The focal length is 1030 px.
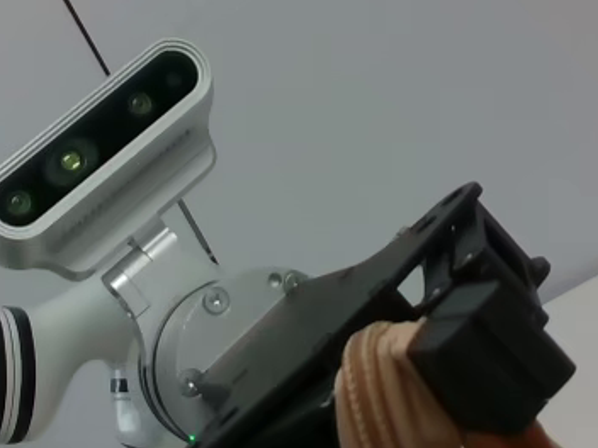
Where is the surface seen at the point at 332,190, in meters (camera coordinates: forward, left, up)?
(0.788, -0.025, 0.025)

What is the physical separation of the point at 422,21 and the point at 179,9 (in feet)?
0.591

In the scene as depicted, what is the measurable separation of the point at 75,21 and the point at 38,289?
200 millimetres

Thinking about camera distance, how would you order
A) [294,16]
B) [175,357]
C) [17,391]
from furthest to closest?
[294,16] → [17,391] → [175,357]

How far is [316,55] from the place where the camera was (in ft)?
2.501

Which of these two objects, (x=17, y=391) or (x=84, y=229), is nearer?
(x=84, y=229)

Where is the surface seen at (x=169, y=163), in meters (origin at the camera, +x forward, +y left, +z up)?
(0.321, 0.041, 0.019)

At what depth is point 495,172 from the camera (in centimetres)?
80.8

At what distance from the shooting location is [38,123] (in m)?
0.734

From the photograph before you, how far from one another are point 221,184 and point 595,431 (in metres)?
0.314

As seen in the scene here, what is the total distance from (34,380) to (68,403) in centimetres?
40.8

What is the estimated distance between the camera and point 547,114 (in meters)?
0.804

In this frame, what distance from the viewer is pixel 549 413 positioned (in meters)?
0.676

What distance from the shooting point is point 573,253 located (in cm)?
83.4

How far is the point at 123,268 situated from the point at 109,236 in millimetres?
12

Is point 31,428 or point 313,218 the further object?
point 313,218

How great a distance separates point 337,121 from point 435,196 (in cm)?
9.9

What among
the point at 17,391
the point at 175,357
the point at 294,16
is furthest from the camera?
the point at 294,16

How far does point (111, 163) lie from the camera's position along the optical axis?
0.301 m

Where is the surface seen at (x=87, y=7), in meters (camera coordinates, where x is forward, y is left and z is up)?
(0.725, 0.150, 0.154)

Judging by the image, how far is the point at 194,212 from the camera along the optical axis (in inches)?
30.49

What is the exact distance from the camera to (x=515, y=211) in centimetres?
81.8

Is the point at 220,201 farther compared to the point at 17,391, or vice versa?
the point at 220,201
